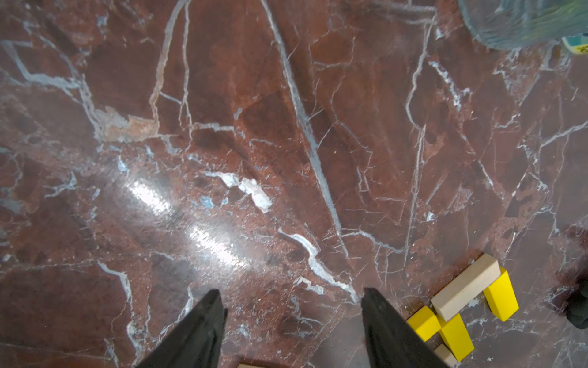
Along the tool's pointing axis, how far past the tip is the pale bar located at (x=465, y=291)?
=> Only counting the approach direction, the pale bar located at (x=465, y=291) is forward of the fingertip plane by 4.0 in.
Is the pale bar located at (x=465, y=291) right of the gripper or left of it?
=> From the hand's current position, the pale bar located at (x=465, y=291) is to the right.
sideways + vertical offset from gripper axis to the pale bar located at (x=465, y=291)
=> The sideways and vertical offset from the gripper's axis to the pale bar located at (x=465, y=291) is 8.1 in right and 5.2 in down.
